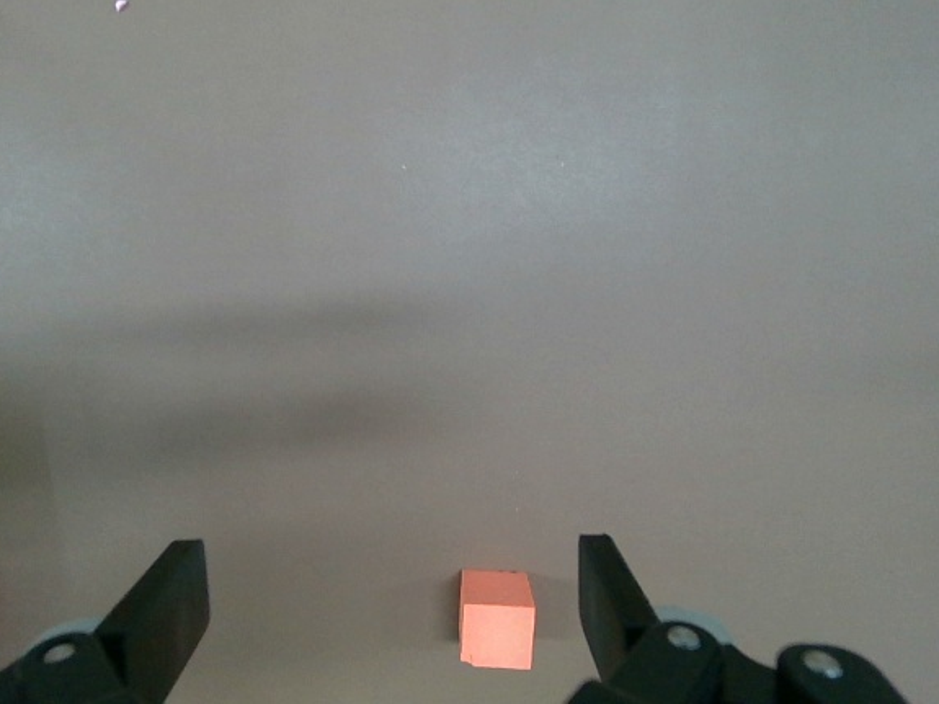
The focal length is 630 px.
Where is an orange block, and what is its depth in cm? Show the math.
Pixel: (495, 610)
Edges: (459, 617), (534, 621)
Apparent span = √((534 − 459)² + (621 − 617)²) = 75 px
Real span ≈ 6.5 cm
Distance = focal length × real span / apparent span = 630 × 6.5 / 75 = 54.6 cm
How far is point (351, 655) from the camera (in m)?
0.607
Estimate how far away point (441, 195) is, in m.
0.546
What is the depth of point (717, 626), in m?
0.601
